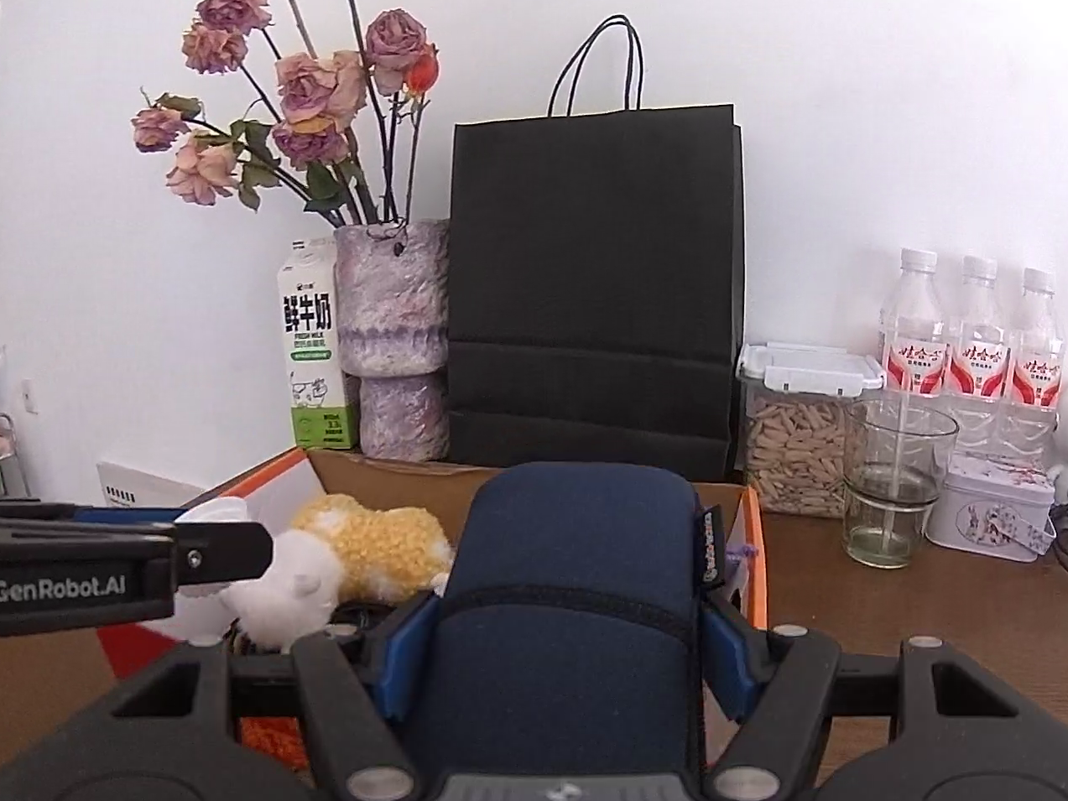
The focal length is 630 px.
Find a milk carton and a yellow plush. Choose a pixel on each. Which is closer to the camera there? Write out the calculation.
Milk carton: pixel (324, 406), depth ≈ 64.2 cm
Yellow plush: pixel (394, 553), depth ≈ 33.1 cm
Depths: 33.1 < 64.2
Closer to the camera: yellow plush
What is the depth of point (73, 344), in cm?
96.3
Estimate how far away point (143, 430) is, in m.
0.94
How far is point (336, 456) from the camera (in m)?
0.44
